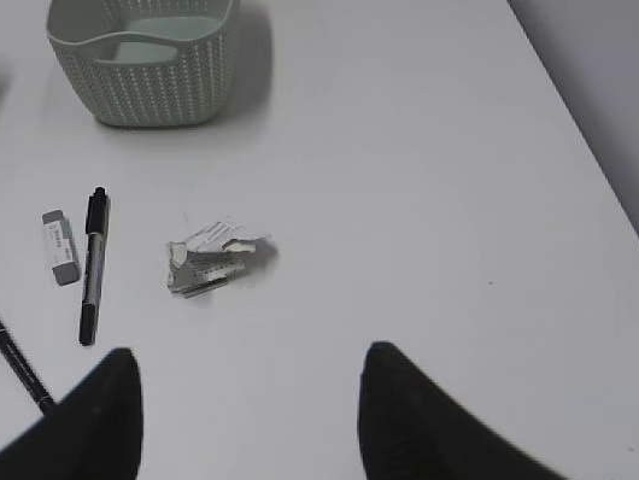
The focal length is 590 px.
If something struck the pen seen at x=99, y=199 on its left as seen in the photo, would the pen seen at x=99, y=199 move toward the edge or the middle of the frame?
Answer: the middle
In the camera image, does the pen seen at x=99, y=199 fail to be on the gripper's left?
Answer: no
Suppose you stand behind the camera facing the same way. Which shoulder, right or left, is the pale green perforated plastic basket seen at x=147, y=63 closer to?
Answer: left
